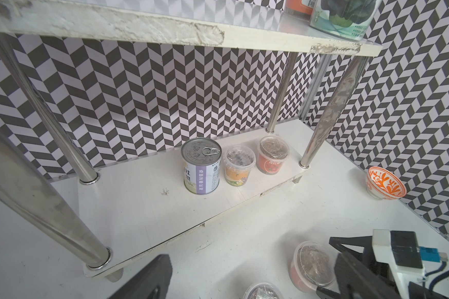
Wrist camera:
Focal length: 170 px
**Which direction, left or right, aligns the end effector with the can at <200, 150>?**
left

